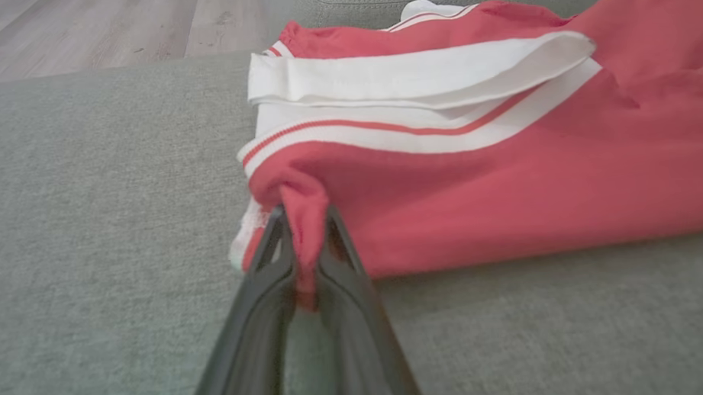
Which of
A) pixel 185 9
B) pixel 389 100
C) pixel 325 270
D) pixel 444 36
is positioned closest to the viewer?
pixel 325 270

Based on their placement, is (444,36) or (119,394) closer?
(119,394)

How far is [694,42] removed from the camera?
0.705 ft

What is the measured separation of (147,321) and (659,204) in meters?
0.160

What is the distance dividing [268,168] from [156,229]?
50 mm

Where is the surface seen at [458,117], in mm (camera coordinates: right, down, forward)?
(40, -31, 146)

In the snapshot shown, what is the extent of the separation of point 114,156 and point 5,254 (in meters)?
0.055

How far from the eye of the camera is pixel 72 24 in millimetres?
1211

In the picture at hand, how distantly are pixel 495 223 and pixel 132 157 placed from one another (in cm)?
14.1

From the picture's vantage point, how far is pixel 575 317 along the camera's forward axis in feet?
0.351

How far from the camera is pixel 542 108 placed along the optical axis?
151 mm

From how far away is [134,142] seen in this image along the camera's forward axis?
156 millimetres

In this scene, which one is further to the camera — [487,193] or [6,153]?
[6,153]

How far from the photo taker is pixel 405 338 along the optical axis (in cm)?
10.0

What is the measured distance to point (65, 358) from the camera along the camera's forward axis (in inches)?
3.52

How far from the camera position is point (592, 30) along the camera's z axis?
23.9cm

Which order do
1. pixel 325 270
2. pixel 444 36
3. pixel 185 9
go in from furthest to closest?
pixel 185 9, pixel 444 36, pixel 325 270

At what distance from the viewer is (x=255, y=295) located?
7.2 centimetres

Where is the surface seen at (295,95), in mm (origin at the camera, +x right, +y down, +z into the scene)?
(-23, -41, 148)

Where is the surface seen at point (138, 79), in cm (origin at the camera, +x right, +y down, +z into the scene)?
(-13.1, -7.3, 21.2)

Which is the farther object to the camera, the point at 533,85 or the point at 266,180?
the point at 533,85

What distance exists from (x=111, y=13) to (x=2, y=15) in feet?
1.597

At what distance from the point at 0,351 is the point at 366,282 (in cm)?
10.2
